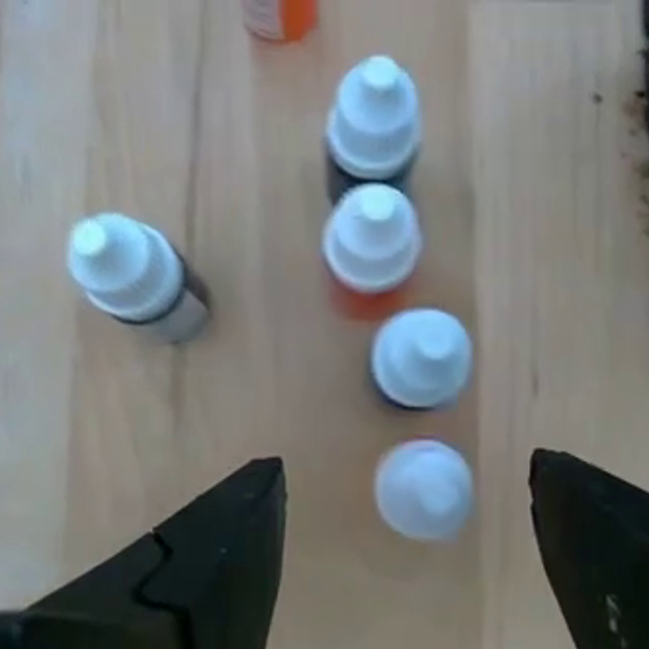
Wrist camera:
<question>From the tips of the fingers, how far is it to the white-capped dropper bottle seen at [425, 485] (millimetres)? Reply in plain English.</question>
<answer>My estimate: 9mm.</answer>
